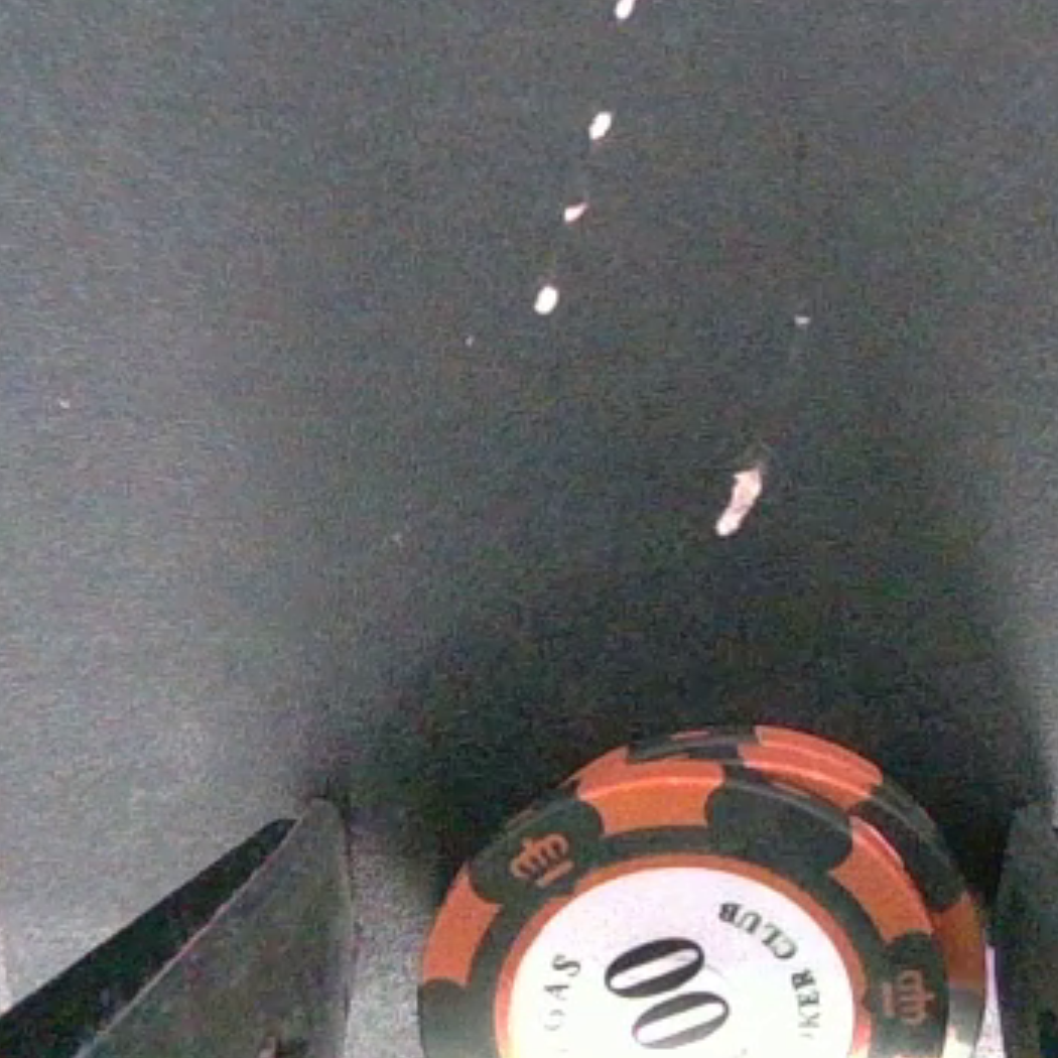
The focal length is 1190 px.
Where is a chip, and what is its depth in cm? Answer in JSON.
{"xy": [681, 989], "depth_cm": 8.6}
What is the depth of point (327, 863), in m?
0.091
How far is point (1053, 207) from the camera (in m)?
0.084
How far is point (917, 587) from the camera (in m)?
0.090
